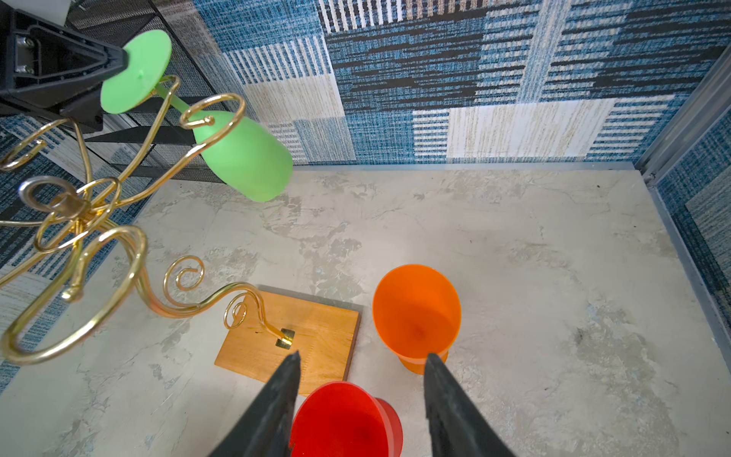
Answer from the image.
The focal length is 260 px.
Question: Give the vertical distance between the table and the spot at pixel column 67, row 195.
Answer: It's 0.332 m up.

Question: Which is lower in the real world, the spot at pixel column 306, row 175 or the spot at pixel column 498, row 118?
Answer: The spot at pixel column 306, row 175 is lower.

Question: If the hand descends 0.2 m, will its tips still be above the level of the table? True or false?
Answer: True.

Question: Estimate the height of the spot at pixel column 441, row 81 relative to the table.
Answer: It's 0.152 m up.

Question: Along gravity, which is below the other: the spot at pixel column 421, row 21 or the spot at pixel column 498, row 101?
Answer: It's the spot at pixel column 498, row 101.

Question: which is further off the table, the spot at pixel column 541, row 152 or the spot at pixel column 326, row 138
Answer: It's the spot at pixel column 326, row 138.

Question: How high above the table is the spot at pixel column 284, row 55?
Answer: It's 0.226 m up.

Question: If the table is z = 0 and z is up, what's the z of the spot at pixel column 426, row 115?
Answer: It's 0.092 m up.

